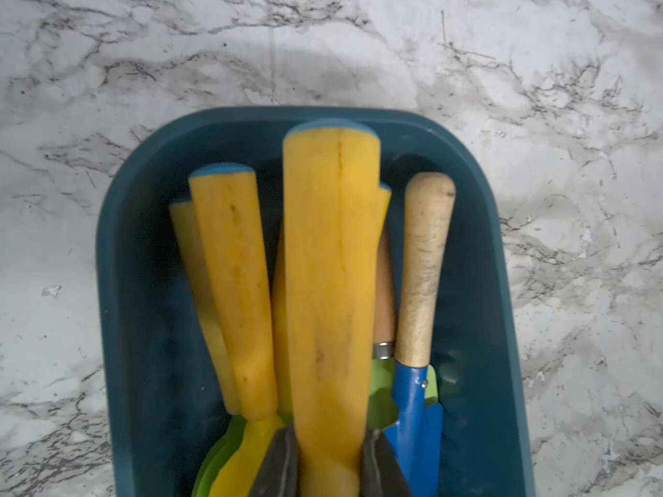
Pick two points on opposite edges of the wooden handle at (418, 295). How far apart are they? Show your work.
Actual size ≈ 9.0 cm
Edge pixels: (411, 366), (432, 173)
Size in pixels = √((432 - 411)² + (366 - 173)²) = 194 px
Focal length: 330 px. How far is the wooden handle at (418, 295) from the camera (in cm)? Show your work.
Distance = focal length · actual size / size in pixels = 330 · 9.0 / 194 = 15.3 cm
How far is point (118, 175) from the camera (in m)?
0.109
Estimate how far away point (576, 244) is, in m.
0.253
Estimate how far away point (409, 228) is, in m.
0.158
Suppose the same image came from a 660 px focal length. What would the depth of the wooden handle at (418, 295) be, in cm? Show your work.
Distance = focal length · actual size / size in pixels = 660 · 9.0 / 194 = 30.6 cm
